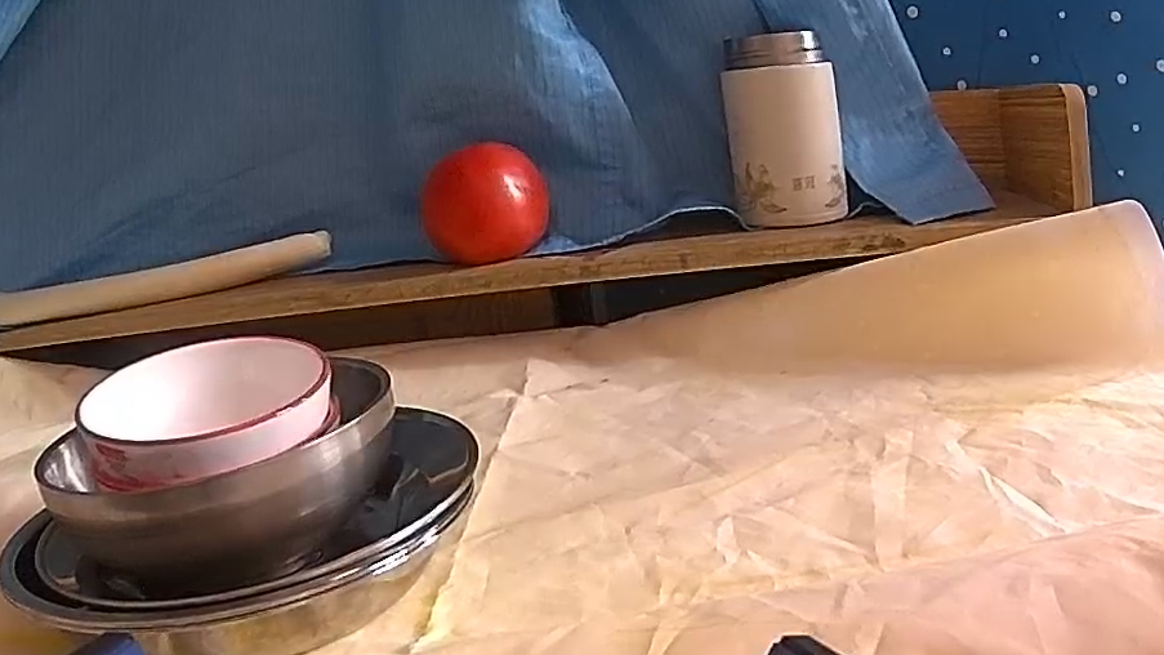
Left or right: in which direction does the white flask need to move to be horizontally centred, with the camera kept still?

left

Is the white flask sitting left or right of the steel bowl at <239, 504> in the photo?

right

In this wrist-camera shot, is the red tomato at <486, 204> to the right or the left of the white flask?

left

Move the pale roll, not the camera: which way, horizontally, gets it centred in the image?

right

